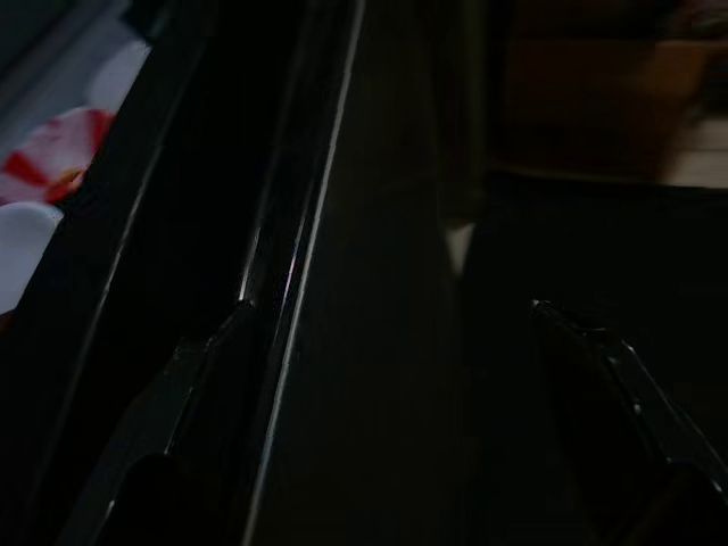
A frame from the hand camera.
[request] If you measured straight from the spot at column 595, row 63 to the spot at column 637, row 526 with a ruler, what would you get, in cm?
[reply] 92.5
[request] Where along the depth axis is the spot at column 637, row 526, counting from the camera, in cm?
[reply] 7.1
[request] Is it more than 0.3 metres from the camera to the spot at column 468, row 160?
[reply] yes
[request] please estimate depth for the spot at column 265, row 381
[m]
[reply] 0.101
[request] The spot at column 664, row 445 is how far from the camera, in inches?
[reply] 2.6
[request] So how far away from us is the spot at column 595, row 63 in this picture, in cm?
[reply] 81.2
